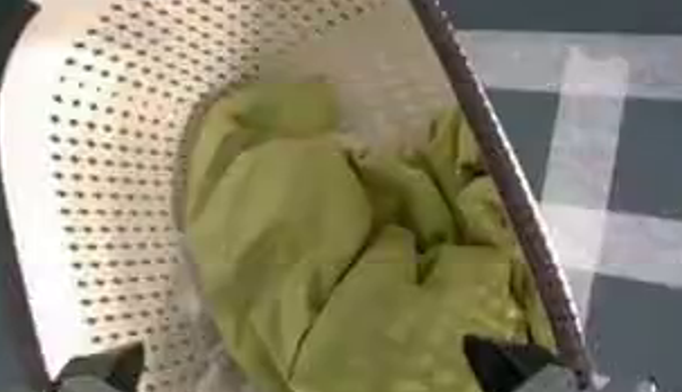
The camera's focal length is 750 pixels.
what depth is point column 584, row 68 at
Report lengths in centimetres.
approx. 83.9cm
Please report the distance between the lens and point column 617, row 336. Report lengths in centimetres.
approx. 80.3cm
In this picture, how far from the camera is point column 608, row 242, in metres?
approx. 0.816m
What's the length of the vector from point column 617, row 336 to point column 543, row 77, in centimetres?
approx. 29.2cm
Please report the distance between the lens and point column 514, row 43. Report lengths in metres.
approx. 0.873m
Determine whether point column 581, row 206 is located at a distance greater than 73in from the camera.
no
